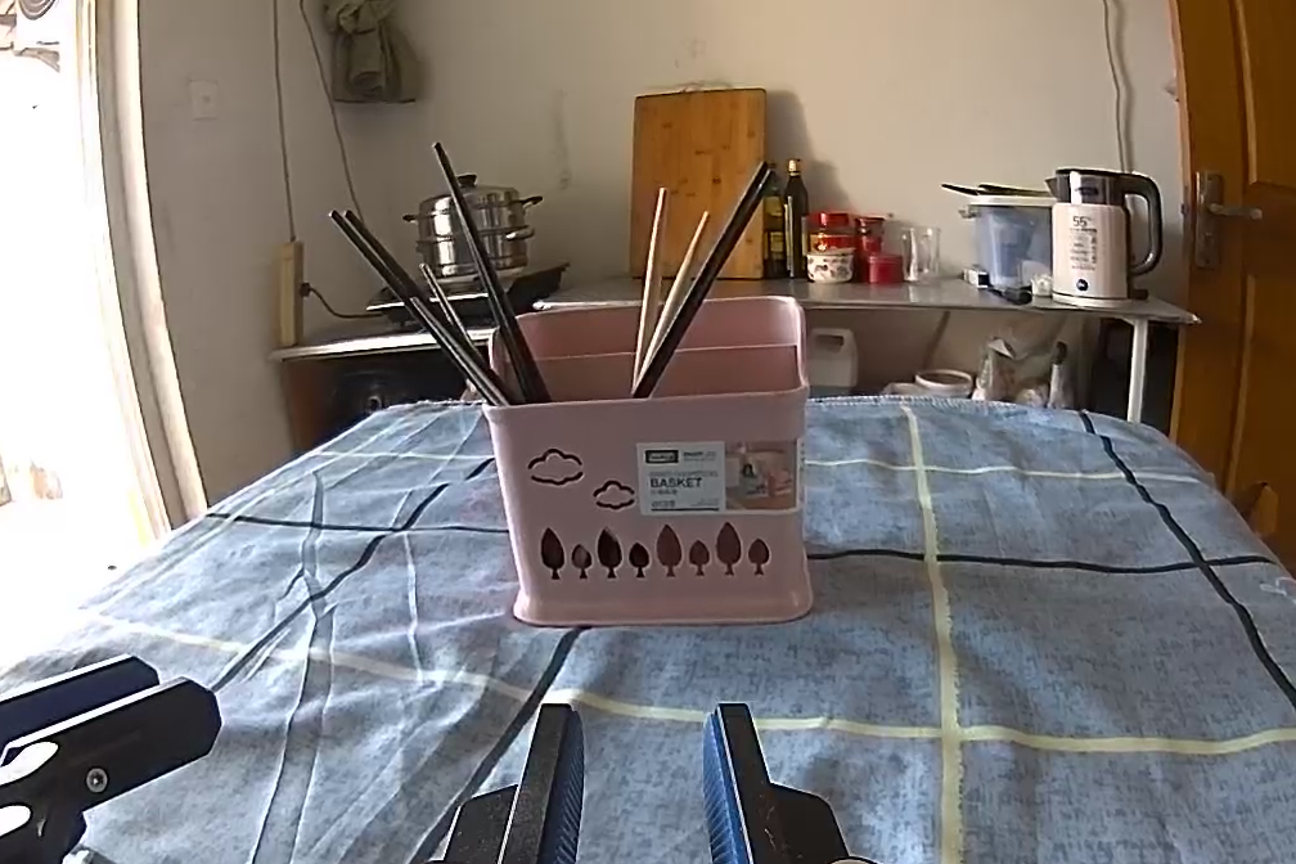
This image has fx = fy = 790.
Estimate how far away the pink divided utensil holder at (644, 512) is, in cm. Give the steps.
True size: about 13.9 cm
Edges: (496, 464), (802, 459)
Size in pixels = sqrt((802 - 496)^2 + (464 - 459)^2) = 306 px
Depth = focal length * true size / size in pixels = 790 * 13.9 / 306 = 35.9 cm
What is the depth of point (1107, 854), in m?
0.205
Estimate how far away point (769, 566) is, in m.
0.367
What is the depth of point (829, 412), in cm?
66.3
